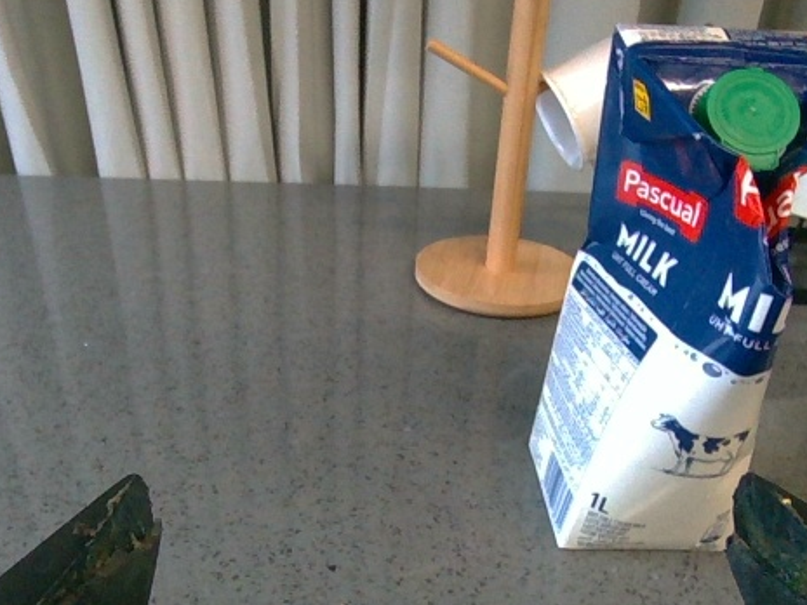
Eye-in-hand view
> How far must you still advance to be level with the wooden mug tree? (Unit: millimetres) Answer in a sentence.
Along where the gripper points, the separation between its tips and the wooden mug tree is 391 mm.
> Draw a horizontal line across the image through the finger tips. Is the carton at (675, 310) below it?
No.
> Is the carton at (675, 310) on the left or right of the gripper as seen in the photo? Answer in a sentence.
Relative to the end effector, the carton falls on the right.
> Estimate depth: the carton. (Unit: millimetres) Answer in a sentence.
The estimated depth of the carton from the camera is 240 mm.
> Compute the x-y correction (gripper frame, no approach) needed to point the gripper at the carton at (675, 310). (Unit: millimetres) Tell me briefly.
The gripper should go 98 mm right and 42 mm down.
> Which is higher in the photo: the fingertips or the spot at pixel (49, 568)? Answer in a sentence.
The fingertips are higher in the photo.
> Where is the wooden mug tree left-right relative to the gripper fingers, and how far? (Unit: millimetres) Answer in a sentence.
Relative to the jaws, the side-to-side position of the wooden mug tree is 88 mm right.
